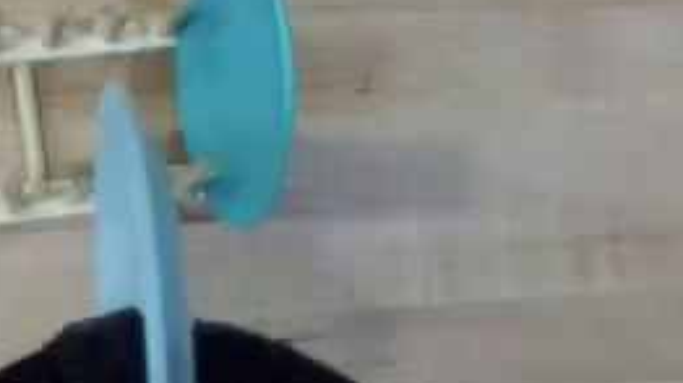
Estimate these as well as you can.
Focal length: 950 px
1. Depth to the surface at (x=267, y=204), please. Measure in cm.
About 34.5 centimeters
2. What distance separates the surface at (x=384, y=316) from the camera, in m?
About 0.452 meters
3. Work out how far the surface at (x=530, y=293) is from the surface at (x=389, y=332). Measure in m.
About 0.072 meters
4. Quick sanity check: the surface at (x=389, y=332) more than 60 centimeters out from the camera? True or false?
False
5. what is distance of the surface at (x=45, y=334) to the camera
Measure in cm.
About 40.1 centimeters
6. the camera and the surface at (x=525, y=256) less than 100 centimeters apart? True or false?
True
